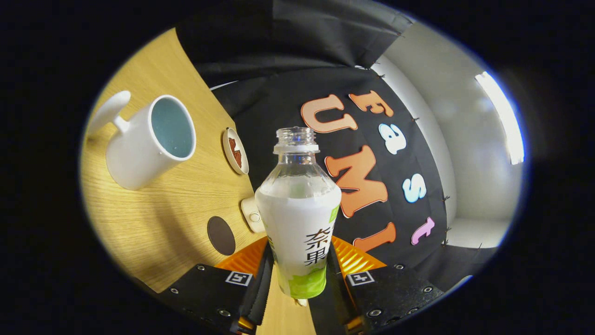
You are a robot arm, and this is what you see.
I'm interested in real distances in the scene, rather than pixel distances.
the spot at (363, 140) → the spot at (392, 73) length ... 130.4 cm.
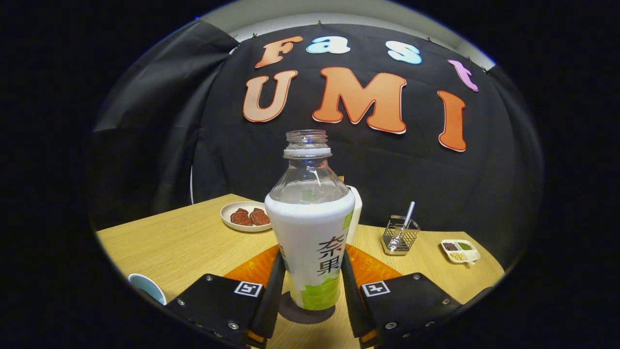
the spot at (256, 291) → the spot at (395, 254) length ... 37.2 cm.
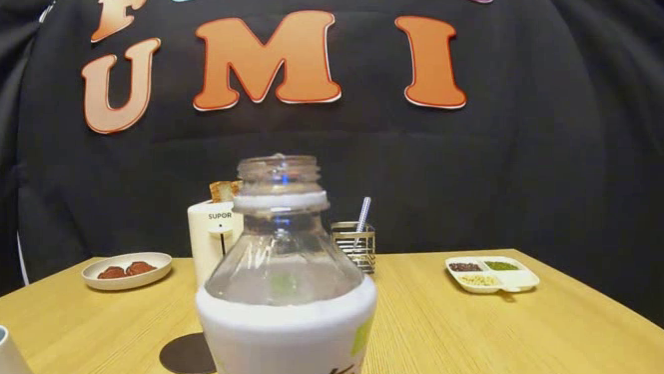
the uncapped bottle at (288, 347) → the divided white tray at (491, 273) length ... 49.4 cm.
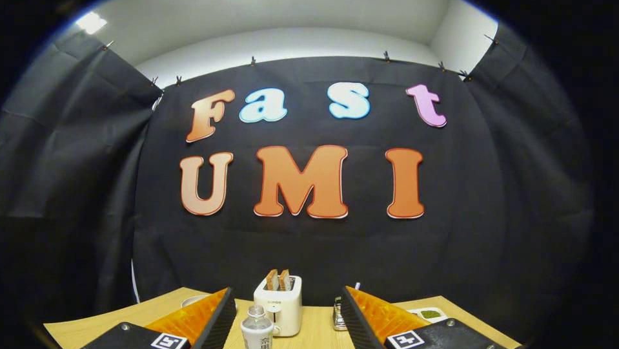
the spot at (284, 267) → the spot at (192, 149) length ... 72.4 cm.
